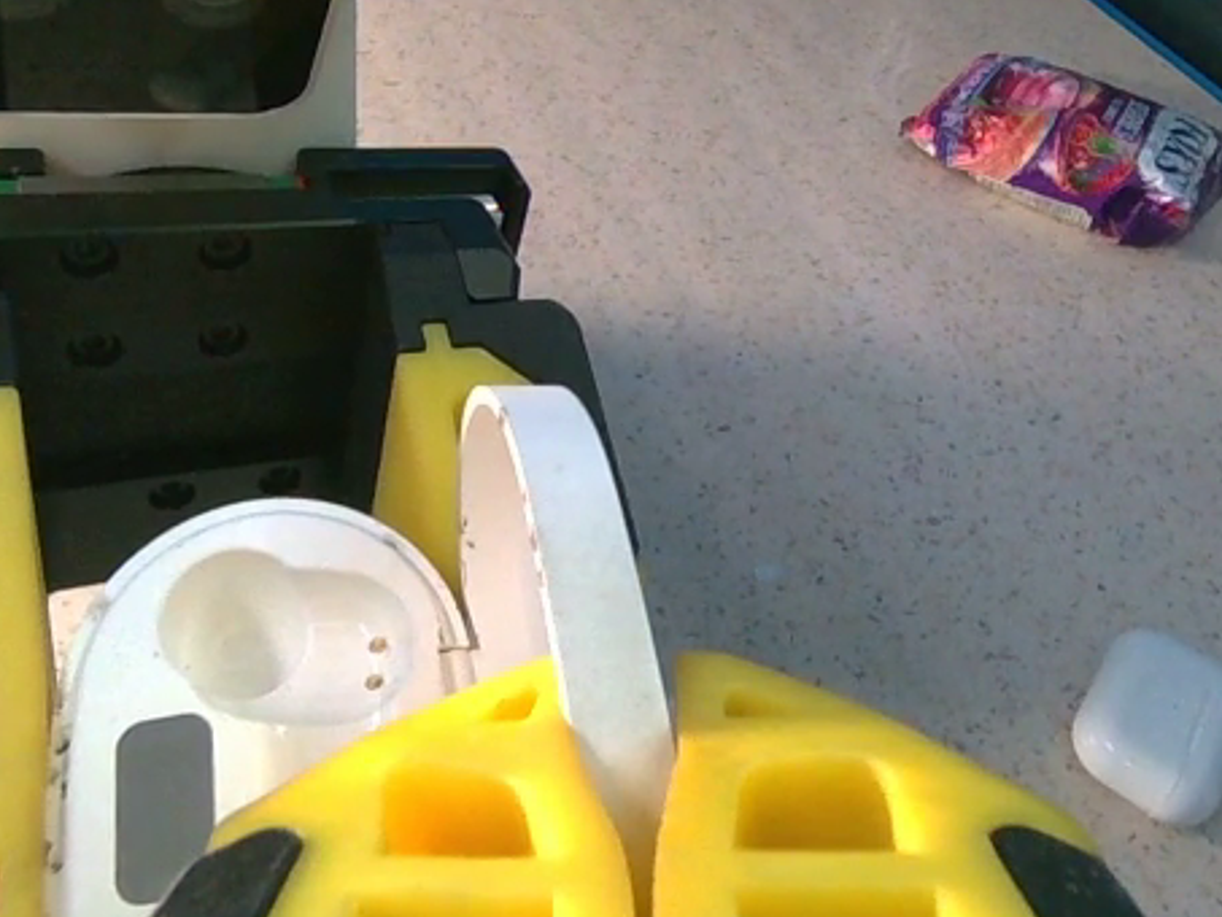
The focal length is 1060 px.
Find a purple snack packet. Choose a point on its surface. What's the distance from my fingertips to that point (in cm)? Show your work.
Where the fingertips would meet: at (642, 713), depth ≈ 9.3 cm
Purple snack packet: at (1093, 155), depth ≈ 50.6 cm
Ahead = object depth − fingertip depth = 50.6 − 9.3 = 41.3 cm
Right of the fingertips ≈ 22.3 cm
Down from the fingertips ≈ -11.4 cm
Total distance = √(ahead² + right² + down²) = √(41.3² + 22.3² + (-11.4)²) = 48.3 cm
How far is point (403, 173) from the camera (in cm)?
15.9
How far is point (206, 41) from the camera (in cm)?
11.3
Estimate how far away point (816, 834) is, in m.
0.07
